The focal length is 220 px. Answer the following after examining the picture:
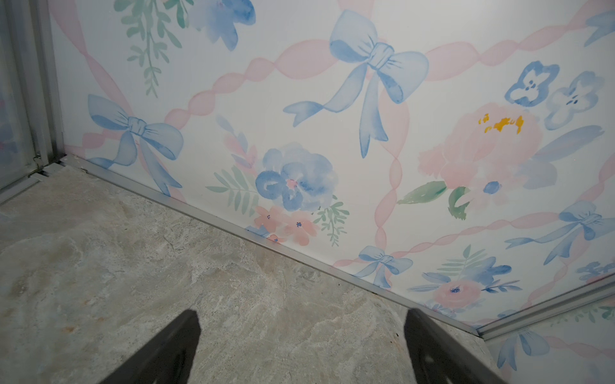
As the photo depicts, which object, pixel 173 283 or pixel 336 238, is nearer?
pixel 173 283

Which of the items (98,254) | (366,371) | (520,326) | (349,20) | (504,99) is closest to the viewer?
(349,20)

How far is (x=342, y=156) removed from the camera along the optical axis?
378mm

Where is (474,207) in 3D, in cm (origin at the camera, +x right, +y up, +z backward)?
(34.7, -2.2, -43.5)

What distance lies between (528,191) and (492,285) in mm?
304

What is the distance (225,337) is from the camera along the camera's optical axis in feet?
1.031

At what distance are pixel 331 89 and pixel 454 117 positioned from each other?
0.198m

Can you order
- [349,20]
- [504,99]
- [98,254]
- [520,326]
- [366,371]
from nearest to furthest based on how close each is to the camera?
[349,20], [98,254], [504,99], [366,371], [520,326]

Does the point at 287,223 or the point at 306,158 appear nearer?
the point at 306,158

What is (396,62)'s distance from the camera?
0.969 ft

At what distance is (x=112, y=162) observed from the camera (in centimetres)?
39.6

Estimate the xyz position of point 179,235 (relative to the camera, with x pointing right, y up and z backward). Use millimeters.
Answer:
(-217, -64, -375)

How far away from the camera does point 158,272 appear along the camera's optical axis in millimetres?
322

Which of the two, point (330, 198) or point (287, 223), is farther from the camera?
point (287, 223)

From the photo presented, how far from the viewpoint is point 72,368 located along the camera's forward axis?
0.224 meters

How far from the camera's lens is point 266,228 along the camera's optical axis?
47.7 centimetres

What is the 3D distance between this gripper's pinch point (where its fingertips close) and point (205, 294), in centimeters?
30.2

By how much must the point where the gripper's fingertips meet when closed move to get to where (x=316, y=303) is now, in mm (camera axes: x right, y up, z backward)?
(25, -152, -336)

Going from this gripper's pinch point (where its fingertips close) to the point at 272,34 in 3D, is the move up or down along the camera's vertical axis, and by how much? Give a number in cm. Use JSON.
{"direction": "up", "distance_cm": 24.8}

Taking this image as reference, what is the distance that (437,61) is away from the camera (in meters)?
0.294

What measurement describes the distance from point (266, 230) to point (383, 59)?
1.201 feet

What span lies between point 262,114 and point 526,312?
89.9cm

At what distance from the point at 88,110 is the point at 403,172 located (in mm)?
536

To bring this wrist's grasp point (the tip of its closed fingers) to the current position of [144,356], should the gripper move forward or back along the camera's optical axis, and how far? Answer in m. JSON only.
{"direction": "back", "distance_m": 0.030}

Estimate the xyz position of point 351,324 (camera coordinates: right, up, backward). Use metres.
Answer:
(0.099, -0.249, -0.445)

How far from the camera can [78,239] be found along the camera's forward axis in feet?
0.973

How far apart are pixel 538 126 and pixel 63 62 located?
72.0 cm
